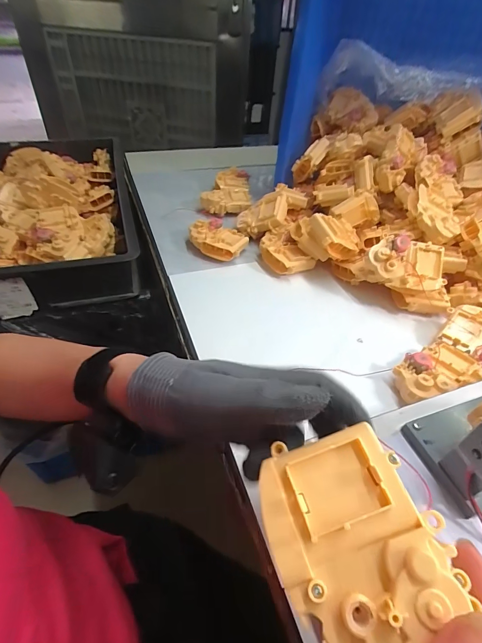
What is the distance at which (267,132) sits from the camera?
1.907m

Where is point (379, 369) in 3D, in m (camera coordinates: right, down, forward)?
(0.165, 0.057, 0.402)

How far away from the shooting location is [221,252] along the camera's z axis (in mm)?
523

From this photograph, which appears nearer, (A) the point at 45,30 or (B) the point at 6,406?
(B) the point at 6,406

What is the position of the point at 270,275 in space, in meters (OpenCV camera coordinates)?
(0.046, -0.071, 0.518)

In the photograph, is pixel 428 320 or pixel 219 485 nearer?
pixel 428 320

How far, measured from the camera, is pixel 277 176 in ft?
2.192

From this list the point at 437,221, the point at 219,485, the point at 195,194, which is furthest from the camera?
the point at 219,485

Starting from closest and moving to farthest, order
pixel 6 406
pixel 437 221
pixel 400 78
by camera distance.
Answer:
pixel 6 406 < pixel 437 221 < pixel 400 78

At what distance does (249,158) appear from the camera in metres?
0.844

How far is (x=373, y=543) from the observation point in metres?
0.151

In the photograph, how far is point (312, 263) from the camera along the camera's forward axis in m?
0.520

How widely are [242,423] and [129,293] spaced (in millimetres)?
402

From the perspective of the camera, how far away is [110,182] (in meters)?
0.729

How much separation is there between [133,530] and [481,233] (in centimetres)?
59.5

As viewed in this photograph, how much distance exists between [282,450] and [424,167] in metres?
0.561

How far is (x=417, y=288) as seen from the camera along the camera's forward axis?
0.441m

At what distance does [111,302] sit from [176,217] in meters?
0.199

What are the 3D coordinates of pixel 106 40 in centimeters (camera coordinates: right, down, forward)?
(-56.9, -119.4, 142.8)

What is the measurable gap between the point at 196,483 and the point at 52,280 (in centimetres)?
64.4

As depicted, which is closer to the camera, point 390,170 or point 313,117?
point 390,170

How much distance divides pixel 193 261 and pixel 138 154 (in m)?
0.464

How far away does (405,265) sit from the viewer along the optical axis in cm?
44.2
